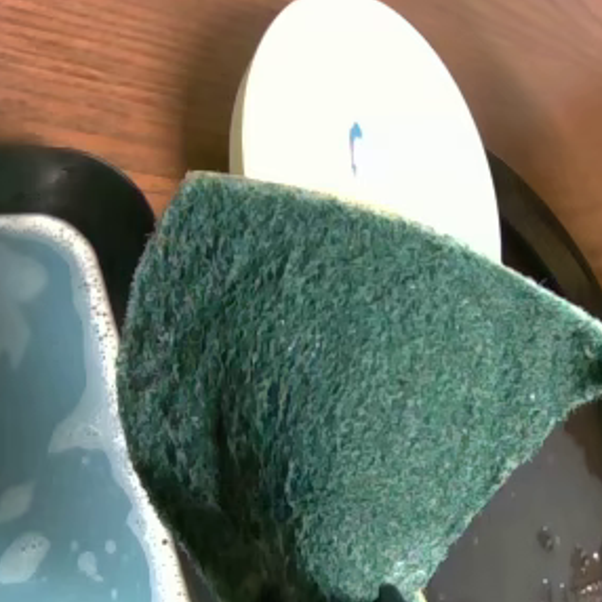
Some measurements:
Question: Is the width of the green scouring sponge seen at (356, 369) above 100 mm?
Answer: No.

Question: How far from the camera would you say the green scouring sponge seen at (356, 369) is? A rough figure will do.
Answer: 3 in.

